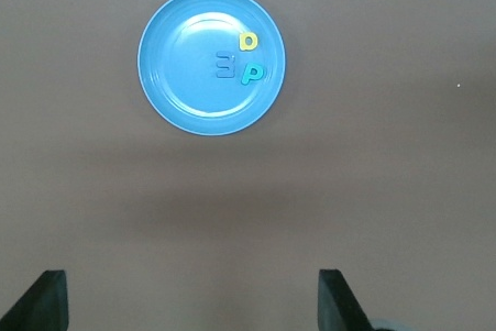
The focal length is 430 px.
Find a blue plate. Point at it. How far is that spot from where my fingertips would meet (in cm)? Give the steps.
Where the fingertips would meet: pixel (194, 279), depth ≈ 16.4 cm
Blue plate: pixel (211, 57), depth ≈ 58.4 cm
Ahead = object depth - fingertip depth = 58.4 - 16.4 = 42.0 cm
Right of the fingertips ≈ -0.3 cm
Down from the fingertips ≈ -14.5 cm
Straight-line distance = √(ahead² + right² + down²) = √(42.0² + (-0.3)² + (-14.5)²) = 44.4 cm
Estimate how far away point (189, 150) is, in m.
0.613
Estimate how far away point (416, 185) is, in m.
0.623
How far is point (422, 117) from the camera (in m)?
0.606
